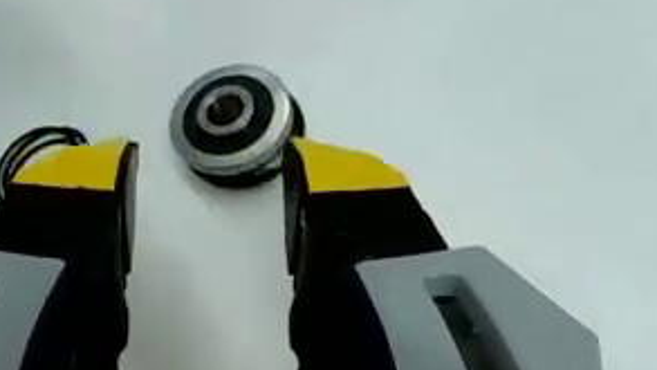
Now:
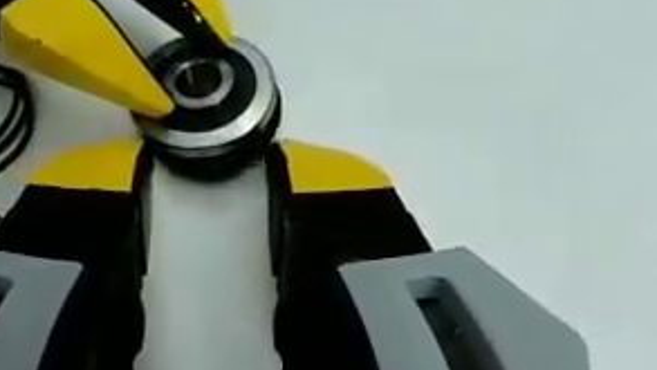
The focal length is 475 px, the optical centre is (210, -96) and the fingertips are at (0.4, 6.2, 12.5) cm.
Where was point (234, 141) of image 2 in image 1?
[257, 158]
